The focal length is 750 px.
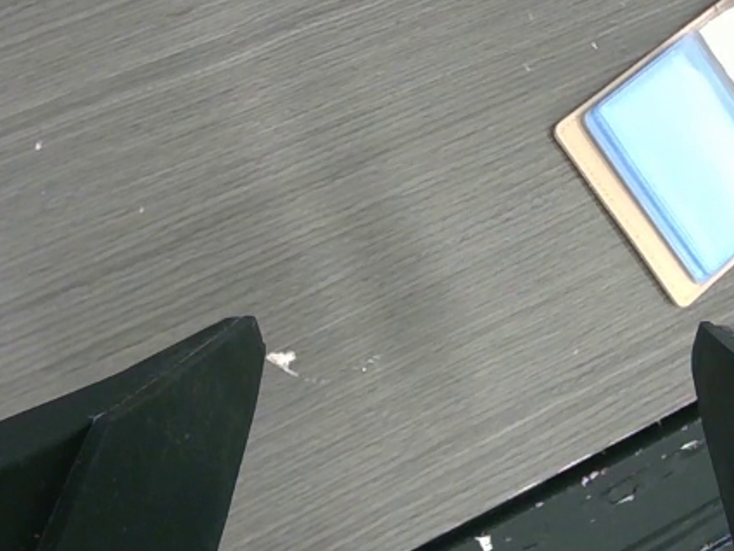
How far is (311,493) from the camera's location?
1.071 feet

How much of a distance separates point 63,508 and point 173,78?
25.6 centimetres

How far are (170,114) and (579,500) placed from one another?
244 mm

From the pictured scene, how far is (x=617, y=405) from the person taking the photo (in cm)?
33.4

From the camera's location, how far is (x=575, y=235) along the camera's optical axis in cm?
33.0

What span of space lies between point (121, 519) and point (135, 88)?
24.8cm

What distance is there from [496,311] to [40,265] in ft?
0.609

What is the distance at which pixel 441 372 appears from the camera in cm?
32.8

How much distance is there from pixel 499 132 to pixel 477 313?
8.1 cm

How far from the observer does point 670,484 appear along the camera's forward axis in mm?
336

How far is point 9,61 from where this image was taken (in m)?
0.313

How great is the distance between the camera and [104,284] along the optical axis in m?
0.318

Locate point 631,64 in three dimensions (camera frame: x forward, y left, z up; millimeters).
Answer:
(329, -123, 98)

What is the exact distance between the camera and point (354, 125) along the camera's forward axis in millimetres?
322

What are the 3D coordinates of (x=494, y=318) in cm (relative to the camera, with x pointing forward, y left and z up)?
(32.9, -5.8, -1.9)

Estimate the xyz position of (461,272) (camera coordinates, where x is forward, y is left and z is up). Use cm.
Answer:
(32.7, -4.3, 0.2)

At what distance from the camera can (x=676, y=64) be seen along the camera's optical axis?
0.319 meters

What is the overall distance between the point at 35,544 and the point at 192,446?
0.039 metres
